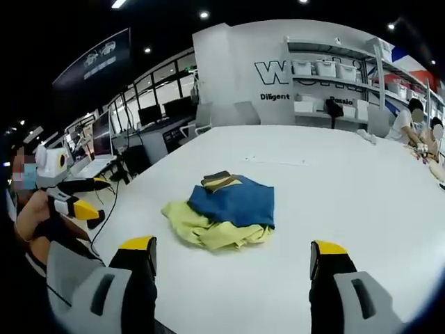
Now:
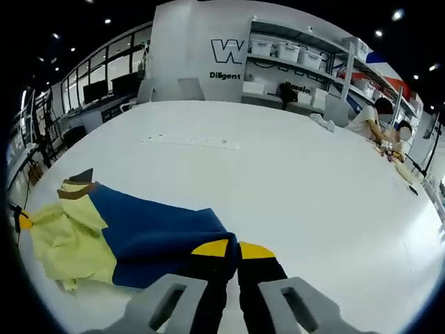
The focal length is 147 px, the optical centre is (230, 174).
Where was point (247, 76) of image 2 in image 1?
[296, 96]
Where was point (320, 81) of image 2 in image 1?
[359, 91]
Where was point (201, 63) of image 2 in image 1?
[250, 86]
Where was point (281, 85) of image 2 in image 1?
[327, 101]
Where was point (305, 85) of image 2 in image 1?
[347, 98]
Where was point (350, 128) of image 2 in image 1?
[391, 137]
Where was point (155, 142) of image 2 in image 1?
[252, 161]
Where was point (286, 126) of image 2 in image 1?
[340, 145]
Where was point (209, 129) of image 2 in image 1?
[288, 151]
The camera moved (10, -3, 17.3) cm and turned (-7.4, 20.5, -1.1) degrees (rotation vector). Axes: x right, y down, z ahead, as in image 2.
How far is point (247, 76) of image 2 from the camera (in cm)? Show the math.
Match in image 1: (296, 96)
Lens distortion: too large to triangulate
Depth ≈ 179.6 cm
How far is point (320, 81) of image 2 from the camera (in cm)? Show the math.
Match in image 1: (359, 91)
Lens distortion: too large to triangulate
Depth ≈ 188.6 cm
